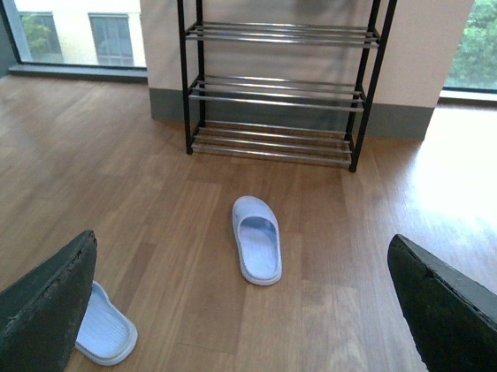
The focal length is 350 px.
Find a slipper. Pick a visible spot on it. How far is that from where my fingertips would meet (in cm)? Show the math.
Where the fingertips would meet: at (241, 243), depth ≈ 10.0 cm
Slipper: at (257, 240), depth ≈ 80.5 cm
Ahead = object depth - fingertip depth = 80.5 - 10.0 = 70.5 cm
Right of the fingertips ≈ 9.2 cm
Down from the fingertips ≈ 15.3 cm
Distance = sqrt(ahead^2 + right^2 + down^2) = sqrt(70.5^2 + 9.2^2 + 15.3^2) = 72.7 cm
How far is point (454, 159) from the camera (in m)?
1.134
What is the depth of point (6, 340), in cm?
6.2
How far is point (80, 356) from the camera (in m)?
0.609
